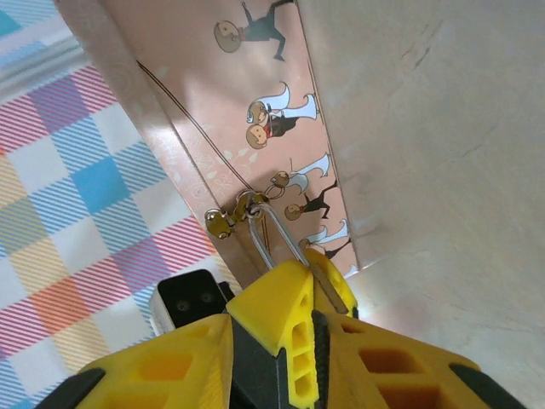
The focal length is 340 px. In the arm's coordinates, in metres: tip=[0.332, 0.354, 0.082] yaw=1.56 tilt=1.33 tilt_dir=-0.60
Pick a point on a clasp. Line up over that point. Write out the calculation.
Clasp: pixel (223, 220)
Going straight down, the gripper lands at: (482, 230)
Gap right in the image ≈ -0.050 m
Gap up in the image ≈ -0.087 m, after correcting for the viewing angle (in raw pixels, the point is above the landing spot)
Image right, in the arm's axes = (cos(yaw), sin(yaw)) = (cos(1.56), sin(1.56)) = (0.011, 1.000)
Image up, in the arm's axes = (-sin(yaw), cos(yaw)) = (-1.000, 0.011)
Move = gap right · image right + gap up · image up = -0.050 · (0.011, 1.000) + (-0.087) · (-1.000, 0.011) = (0.086, -0.051) m
Target = tip + move = (0.332, 0.354) + (0.086, -0.051) = (0.418, 0.303) m
Distance to move = √(0.086² + (-0.051)²) = 0.100 m
Lined up already (within 0.02 m)? 0.100 ≥ 0.02, so no
